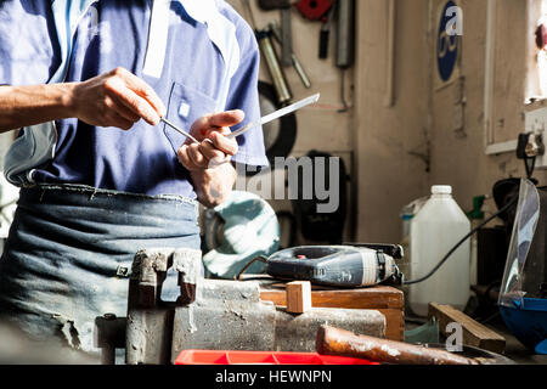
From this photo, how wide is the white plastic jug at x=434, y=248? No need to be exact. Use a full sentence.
The white plastic jug at x=434, y=248 measures 14 cm across.

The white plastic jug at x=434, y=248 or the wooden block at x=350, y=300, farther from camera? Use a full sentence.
Of the white plastic jug at x=434, y=248 and the wooden block at x=350, y=300, the one with the larger depth is the white plastic jug.

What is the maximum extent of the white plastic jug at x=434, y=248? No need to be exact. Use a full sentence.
At full length, the white plastic jug at x=434, y=248 measures close to 31 cm.

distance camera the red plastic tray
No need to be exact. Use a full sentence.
The camera is separated from the red plastic tray by 99 cm.

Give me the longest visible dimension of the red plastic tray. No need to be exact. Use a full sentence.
The length of the red plastic tray is about 25 cm.

